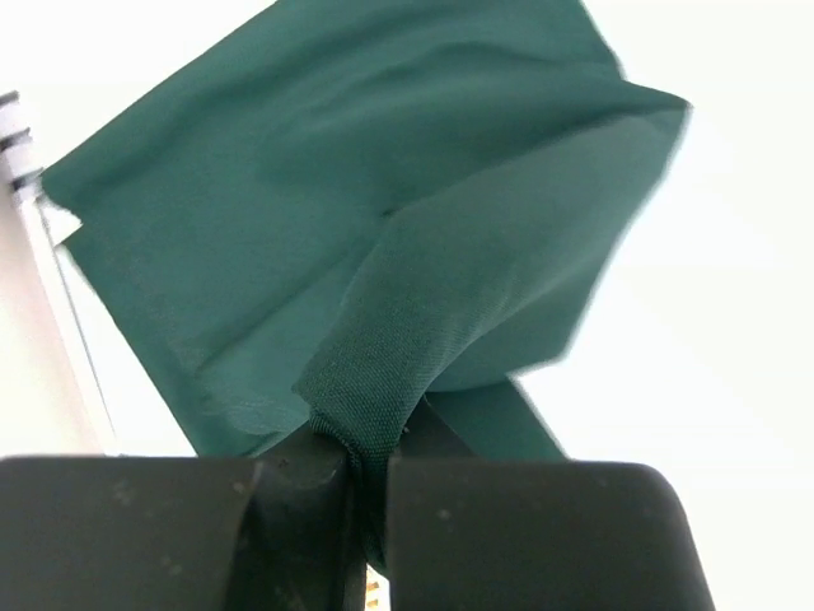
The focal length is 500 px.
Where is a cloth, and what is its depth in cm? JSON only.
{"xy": [363, 215], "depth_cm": 31.7}
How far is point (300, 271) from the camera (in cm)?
32.7
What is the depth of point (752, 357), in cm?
29.6
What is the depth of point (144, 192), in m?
0.33
